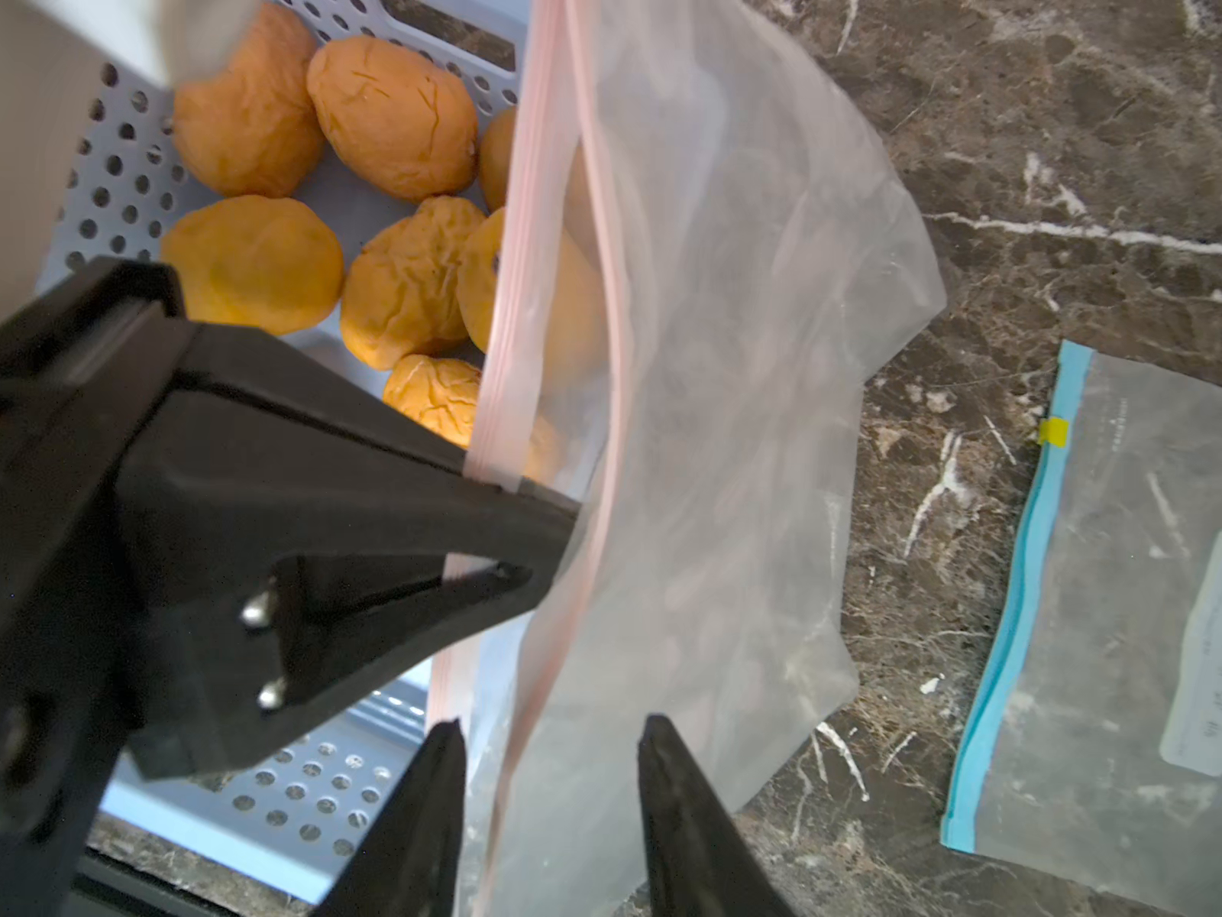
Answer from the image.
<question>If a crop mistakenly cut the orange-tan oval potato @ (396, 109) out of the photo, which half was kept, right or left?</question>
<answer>right</answer>
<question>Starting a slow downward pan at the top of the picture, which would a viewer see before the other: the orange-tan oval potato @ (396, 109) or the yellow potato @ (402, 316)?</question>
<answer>the orange-tan oval potato</answer>
